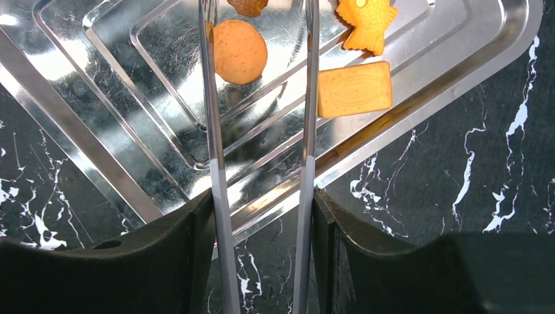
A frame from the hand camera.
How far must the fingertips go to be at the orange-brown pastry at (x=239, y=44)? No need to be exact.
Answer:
11 centimeters
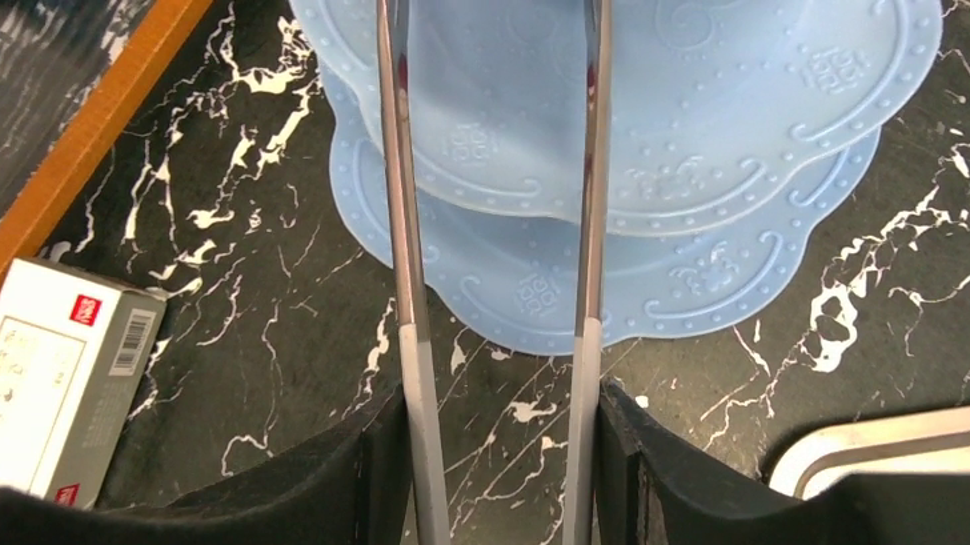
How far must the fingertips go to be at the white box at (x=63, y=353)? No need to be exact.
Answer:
22 centimeters
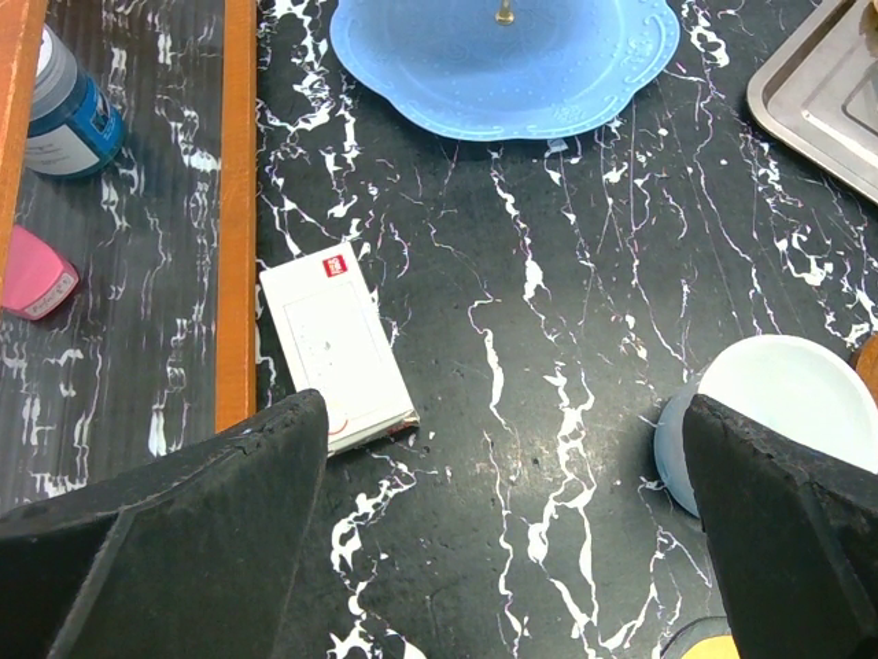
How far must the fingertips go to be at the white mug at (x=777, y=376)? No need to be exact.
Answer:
19 centimeters
